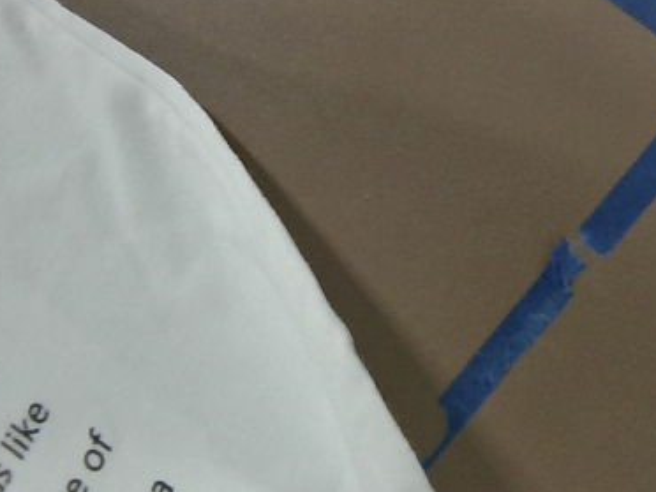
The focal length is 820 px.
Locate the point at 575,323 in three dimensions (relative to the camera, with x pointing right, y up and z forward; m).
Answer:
(0.066, -0.021, 0.215)

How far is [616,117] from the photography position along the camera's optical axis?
0.693ft

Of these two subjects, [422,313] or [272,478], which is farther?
[422,313]

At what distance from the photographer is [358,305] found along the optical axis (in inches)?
9.05

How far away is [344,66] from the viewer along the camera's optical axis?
0.23 m

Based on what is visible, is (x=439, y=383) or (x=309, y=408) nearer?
(x=309, y=408)

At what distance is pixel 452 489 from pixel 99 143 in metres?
0.14

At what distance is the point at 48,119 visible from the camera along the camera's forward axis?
23.7 cm

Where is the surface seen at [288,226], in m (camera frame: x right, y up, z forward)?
(-0.011, 0.006, 0.234)

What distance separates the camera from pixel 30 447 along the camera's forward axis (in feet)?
0.76

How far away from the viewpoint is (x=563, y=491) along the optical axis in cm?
21.7

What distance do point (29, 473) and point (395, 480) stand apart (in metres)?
0.11

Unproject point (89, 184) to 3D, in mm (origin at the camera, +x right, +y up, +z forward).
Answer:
(-66, 17, 230)

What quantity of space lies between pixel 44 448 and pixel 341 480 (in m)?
0.09

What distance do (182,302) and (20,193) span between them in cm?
6.0

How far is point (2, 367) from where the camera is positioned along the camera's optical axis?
23.6 cm

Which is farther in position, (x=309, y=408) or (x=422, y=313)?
(x=422, y=313)

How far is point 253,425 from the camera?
0.686 feet

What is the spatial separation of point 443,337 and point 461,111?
0.205ft

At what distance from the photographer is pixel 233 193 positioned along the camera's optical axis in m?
0.22
